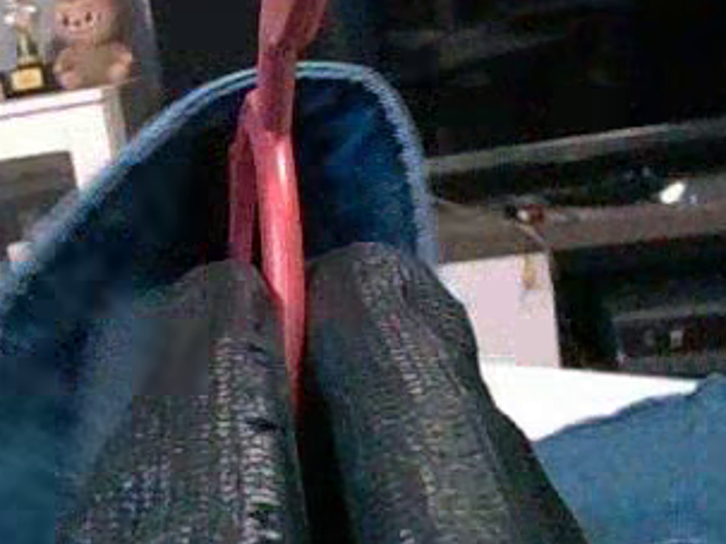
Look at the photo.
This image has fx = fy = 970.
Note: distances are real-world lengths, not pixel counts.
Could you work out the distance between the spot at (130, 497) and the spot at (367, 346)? approx 0.9 in
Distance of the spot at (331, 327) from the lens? Somewhere near 3.1 in.
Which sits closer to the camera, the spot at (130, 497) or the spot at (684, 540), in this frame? The nearer one is the spot at (130, 497).
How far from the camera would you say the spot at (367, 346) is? I'd say 3.0 in.
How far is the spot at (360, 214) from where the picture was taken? 5.7 in.
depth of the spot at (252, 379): The depth is 2.7 in.
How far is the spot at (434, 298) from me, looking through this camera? The depth is 3.2 in.
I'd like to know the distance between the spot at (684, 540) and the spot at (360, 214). They're about 10.1 in apart.
